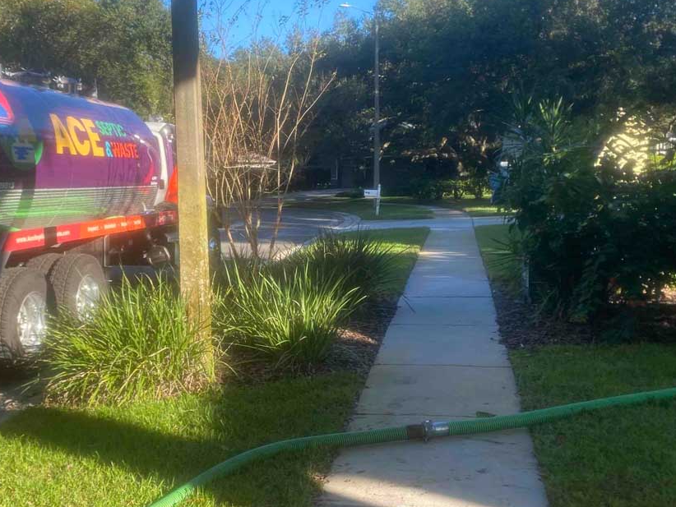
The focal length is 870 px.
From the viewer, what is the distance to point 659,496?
479cm

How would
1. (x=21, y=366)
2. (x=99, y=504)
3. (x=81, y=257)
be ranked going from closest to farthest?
1. (x=99, y=504)
2. (x=21, y=366)
3. (x=81, y=257)

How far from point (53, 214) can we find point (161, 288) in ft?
7.33

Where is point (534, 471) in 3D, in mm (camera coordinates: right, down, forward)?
(1168, 1307, 5347)

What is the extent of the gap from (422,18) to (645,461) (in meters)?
36.8

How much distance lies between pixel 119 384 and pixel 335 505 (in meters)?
2.44

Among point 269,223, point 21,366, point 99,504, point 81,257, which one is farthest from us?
point 269,223

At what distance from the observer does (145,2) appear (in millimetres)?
25445

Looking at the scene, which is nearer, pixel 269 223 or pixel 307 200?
pixel 269 223

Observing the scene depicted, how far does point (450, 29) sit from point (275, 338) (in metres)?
29.9

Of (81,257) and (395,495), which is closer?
(395,495)

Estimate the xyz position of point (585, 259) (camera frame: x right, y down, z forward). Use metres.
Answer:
(2.48, 0.06, 9.05)

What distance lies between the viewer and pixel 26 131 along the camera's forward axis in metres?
8.35

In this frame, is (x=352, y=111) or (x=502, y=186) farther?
(x=352, y=111)

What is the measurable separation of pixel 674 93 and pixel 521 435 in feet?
81.1

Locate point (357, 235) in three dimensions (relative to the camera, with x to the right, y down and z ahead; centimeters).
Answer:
(25, -24, 1173)

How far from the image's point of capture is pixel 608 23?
32479 millimetres

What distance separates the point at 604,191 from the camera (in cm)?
886

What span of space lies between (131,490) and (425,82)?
3433 centimetres

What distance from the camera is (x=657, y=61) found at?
3184 cm

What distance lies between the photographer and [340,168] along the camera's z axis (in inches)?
2182

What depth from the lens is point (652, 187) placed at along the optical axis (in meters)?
8.68

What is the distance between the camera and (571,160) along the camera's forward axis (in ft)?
30.0
